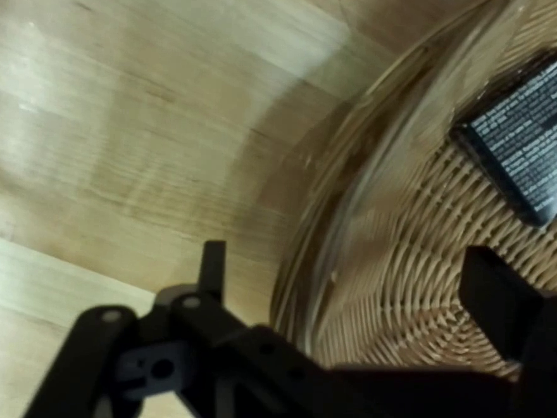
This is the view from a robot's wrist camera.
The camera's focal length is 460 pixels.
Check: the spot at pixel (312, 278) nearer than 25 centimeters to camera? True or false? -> true
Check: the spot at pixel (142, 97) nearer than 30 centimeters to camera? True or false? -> true
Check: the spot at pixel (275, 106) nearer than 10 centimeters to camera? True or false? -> false
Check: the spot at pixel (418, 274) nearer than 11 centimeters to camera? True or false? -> false
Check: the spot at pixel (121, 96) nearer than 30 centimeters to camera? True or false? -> true
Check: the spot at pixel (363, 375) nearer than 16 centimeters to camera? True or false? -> true
